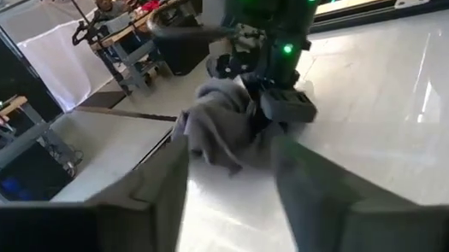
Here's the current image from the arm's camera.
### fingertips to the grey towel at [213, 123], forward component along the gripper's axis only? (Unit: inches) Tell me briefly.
Looks like 7.7 inches.

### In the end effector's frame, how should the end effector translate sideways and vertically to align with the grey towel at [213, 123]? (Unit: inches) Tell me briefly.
Shift 0.2 inches left and 3.1 inches down.

